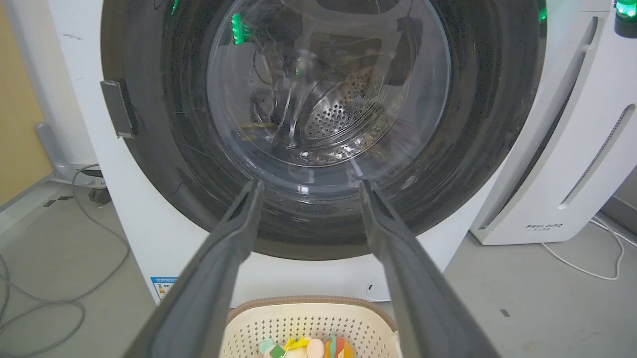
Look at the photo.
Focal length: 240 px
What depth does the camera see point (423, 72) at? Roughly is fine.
32 centimeters
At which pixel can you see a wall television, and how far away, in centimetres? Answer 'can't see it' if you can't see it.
can't see it
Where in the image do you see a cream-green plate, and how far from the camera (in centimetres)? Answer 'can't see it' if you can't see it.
can't see it
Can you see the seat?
no
